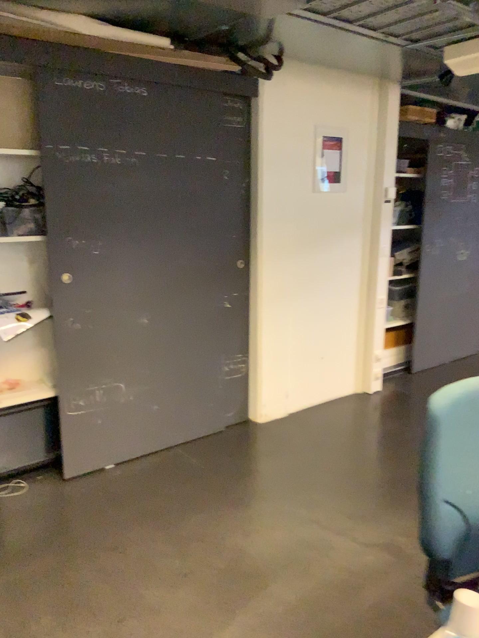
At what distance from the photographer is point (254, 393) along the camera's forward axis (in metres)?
3.47

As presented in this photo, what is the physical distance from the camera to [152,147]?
2764 millimetres

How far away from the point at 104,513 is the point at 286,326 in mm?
1647

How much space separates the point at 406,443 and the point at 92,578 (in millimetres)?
1937

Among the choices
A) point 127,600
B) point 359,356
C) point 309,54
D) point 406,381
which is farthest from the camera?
point 406,381

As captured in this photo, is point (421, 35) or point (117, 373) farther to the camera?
point (117, 373)

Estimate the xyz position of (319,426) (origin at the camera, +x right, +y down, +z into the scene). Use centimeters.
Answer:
(51, 71, 347)

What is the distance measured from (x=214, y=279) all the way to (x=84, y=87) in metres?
1.22

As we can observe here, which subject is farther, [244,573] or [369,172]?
[369,172]

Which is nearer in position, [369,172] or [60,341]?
[60,341]

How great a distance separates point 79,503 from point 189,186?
1.73 metres

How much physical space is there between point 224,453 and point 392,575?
1.24 metres

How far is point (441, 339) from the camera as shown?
4.78 metres

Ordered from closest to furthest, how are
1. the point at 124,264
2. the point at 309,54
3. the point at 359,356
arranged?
the point at 124,264 < the point at 309,54 < the point at 359,356

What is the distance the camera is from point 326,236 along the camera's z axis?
362 centimetres

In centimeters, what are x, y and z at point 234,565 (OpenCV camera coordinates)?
(-2, 99, 213)

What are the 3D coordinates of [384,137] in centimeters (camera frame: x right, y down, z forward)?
(101, -126, 373)

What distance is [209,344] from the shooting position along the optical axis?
126 inches

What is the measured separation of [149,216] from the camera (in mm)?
2826

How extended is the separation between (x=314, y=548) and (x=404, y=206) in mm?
3193

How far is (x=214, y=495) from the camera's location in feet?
8.65

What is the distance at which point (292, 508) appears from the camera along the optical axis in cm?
253

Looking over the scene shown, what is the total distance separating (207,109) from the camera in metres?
2.93
